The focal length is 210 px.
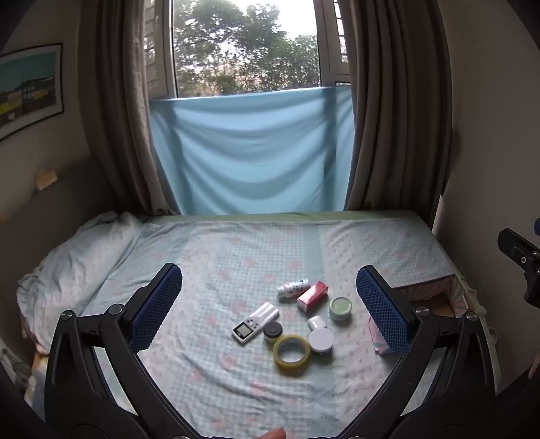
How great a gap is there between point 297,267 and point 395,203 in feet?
2.344

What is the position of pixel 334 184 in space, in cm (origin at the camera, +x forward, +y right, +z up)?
(121.4, 39.0, 13.6)

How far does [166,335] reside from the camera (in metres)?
0.510

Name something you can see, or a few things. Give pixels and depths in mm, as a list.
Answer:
- dark-lidded jar (272, 331): 494 mm
- blue cloth (250, 152): 1169 mm
- red box (312, 296): 595 mm
- white-lidded jar (321, 340): 452 mm
- green-lidded jar (340, 308): 545 mm
- yellow tape roll (291, 351): 474 mm

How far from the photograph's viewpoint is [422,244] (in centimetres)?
73.8

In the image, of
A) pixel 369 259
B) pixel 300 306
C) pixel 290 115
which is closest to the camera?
pixel 300 306

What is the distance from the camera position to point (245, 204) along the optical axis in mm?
1330

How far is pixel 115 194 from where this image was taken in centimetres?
112.8

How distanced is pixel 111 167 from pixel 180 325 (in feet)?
3.503

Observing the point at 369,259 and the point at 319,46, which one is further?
the point at 319,46

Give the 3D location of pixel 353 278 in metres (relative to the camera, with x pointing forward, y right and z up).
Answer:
(0.674, 0.297, -0.256)

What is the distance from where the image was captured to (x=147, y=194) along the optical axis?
1.100 m

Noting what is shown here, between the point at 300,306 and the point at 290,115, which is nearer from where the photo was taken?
the point at 300,306

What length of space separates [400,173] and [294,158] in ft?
1.989

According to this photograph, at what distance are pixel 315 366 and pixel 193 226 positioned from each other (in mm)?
853

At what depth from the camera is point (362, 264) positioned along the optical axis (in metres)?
0.723

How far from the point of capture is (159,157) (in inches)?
47.01

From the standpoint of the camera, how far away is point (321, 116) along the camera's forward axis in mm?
1034
